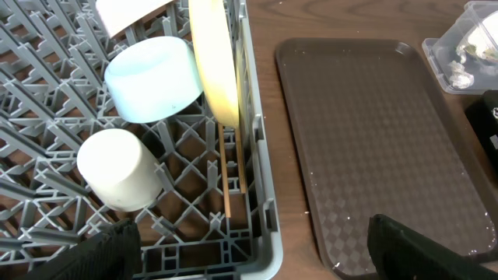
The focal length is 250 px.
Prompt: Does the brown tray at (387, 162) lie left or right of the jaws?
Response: Going by the photo, right.

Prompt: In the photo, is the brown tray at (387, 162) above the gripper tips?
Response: Yes.

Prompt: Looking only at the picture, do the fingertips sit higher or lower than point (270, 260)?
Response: In the picture, the fingertips appear higher than point (270, 260).

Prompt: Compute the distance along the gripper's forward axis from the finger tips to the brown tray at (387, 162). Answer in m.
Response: 0.270m in the pointing direction.

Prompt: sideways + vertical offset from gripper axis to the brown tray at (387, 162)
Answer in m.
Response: Move the gripper 0.216m to the right and 0.133m down.

